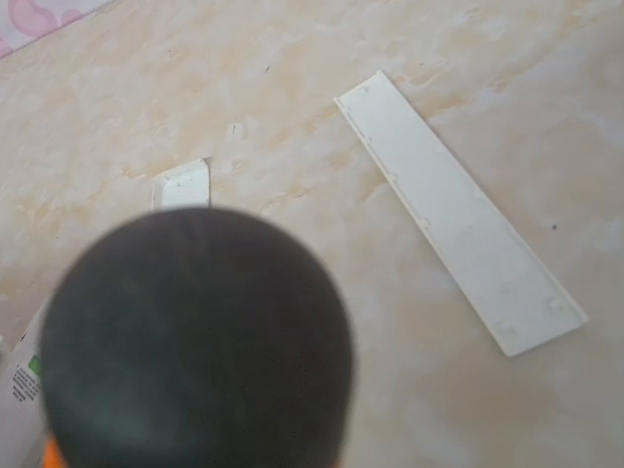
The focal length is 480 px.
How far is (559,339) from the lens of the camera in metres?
0.204

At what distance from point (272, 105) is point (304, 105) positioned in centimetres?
2.1

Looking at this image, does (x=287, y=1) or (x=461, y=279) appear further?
(x=287, y=1)

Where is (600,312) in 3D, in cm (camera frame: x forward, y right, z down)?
(20.5, 9.6, 2.4)

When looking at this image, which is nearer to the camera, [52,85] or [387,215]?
[387,215]

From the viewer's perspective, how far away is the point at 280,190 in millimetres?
272

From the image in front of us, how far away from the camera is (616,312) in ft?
0.668

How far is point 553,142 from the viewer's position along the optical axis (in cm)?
23.8

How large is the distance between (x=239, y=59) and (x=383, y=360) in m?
0.217

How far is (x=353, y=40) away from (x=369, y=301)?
0.524 ft

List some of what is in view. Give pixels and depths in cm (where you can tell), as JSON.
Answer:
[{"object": "long white cover strip", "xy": [460, 210], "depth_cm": 23.5}, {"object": "orange-handled screwdriver", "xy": [192, 388]}]

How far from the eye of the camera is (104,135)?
0.351 meters

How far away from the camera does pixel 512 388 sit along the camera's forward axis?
0.201 m

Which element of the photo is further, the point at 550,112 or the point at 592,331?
the point at 550,112

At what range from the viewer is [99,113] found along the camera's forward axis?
0.366 metres

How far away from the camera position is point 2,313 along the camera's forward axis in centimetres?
29.9

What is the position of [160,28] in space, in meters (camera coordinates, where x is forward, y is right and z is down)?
(0.390, -0.132, -0.169)

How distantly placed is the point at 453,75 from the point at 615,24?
66 mm
